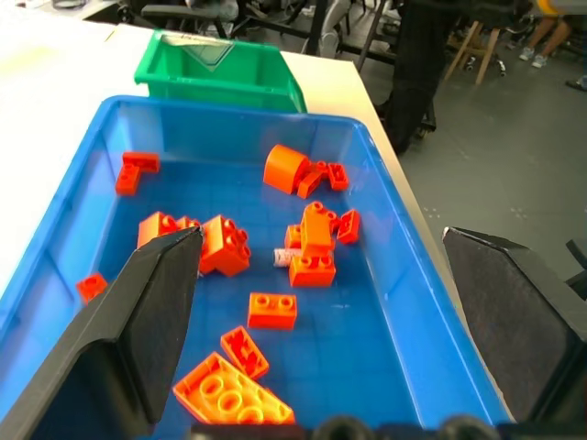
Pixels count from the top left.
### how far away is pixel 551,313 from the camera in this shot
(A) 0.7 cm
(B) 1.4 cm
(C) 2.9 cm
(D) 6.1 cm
D

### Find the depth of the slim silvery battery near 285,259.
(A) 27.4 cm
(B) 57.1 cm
A

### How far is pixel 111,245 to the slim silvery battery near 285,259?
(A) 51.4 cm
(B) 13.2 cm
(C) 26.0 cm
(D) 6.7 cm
B

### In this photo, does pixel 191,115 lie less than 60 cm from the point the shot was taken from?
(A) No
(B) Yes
B

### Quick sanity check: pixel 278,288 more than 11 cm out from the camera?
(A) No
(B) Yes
B

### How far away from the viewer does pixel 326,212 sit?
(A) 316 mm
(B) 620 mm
A

